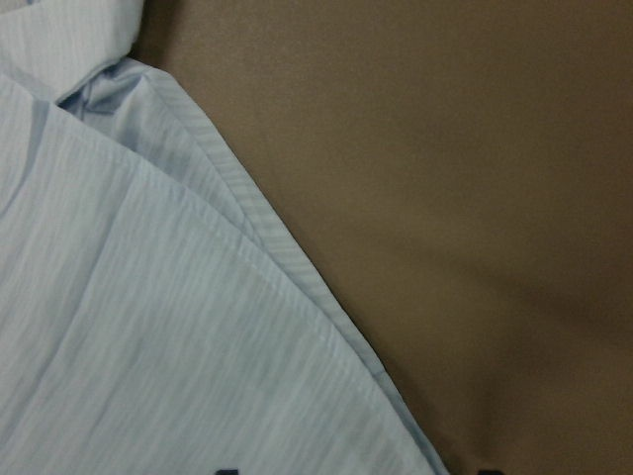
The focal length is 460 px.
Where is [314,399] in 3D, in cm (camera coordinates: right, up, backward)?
(-0.1, -5.9, -16.4)

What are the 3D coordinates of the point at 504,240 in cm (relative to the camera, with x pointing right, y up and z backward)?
(6.3, -0.2, -15.3)

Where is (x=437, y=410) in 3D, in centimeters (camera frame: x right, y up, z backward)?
(4.1, -5.9, -15.5)

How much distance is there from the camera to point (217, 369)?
0.174 meters

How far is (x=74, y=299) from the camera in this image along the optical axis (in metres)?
0.192

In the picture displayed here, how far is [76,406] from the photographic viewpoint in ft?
0.613

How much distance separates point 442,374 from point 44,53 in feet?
0.715

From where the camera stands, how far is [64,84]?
0.201m

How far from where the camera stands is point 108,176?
19.3 centimetres

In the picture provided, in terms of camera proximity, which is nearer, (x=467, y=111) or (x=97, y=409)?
(x=467, y=111)

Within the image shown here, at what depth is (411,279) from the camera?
0.526ft

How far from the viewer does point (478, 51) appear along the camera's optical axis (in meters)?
0.160

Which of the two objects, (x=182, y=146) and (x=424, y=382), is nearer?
(x=424, y=382)

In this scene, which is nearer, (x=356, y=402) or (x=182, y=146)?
(x=356, y=402)

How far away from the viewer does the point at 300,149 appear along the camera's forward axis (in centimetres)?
17.4

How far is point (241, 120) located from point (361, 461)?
134 mm

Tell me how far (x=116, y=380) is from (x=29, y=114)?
126mm

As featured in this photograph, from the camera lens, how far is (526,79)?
155 millimetres

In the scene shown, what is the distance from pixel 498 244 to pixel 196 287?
0.112 meters

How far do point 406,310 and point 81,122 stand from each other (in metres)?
0.158

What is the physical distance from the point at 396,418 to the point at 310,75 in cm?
12.9
